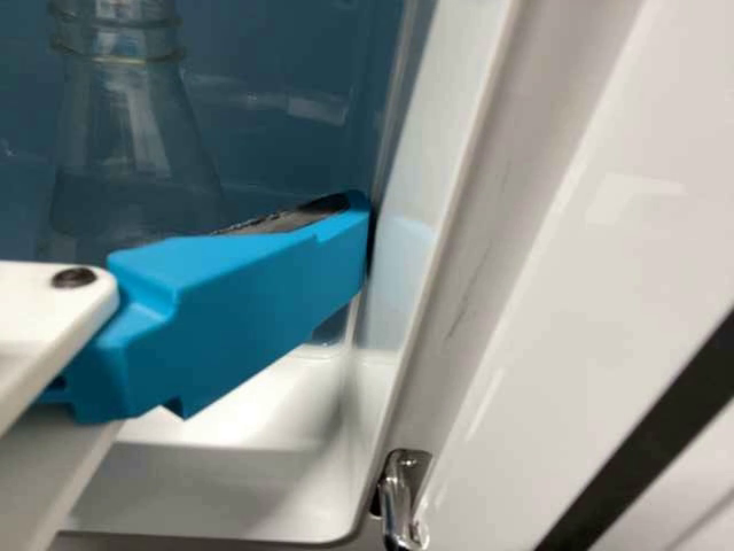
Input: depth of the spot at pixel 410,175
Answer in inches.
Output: 4.7 inches.
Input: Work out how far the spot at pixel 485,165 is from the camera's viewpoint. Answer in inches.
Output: 3.2 inches.
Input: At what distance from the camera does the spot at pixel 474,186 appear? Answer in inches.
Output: 3.3 inches.
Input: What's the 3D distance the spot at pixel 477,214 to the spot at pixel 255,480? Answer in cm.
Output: 12.5 centimetres.
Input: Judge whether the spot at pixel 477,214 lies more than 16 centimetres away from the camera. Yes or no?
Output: No.
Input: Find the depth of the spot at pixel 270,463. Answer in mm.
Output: 173 millimetres.
